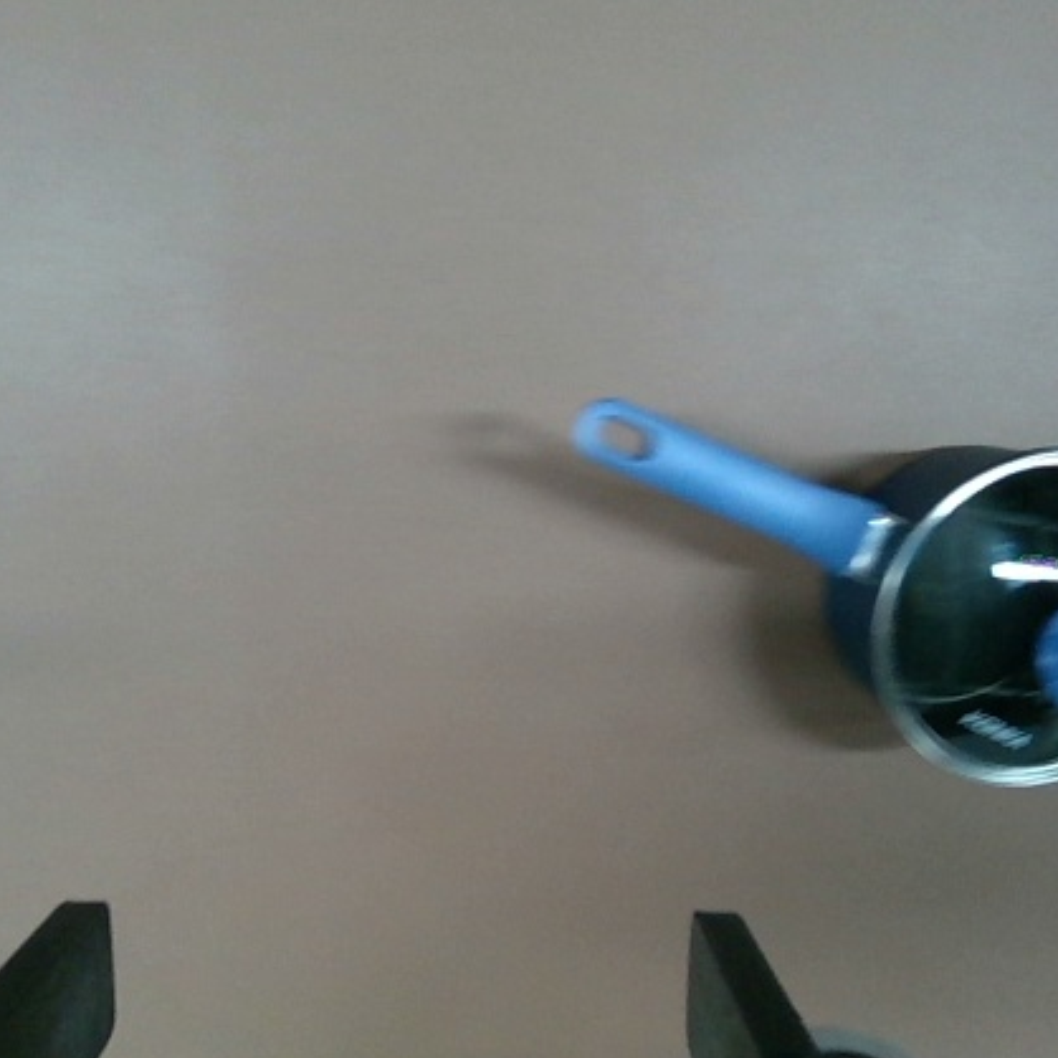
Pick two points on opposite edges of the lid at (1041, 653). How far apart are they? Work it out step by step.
Actual size ≈ 17.0 cm
Endpoints: (1041, 451), (1041, 783)
Size in pixels = 783 − 451 = 332 px
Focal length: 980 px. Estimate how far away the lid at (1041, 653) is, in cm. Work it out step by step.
Depth = focal length × actual size ÷ size in pixels = 980 × 17.0 ÷ 332 = 50.2 cm
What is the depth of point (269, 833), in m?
0.581
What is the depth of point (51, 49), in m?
0.478
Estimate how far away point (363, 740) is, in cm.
57.0
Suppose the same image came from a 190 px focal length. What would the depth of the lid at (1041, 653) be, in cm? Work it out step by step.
Depth = focal length × actual size ÷ size in pixels = 190 × 17.0 ÷ 332 = 9.7 cm
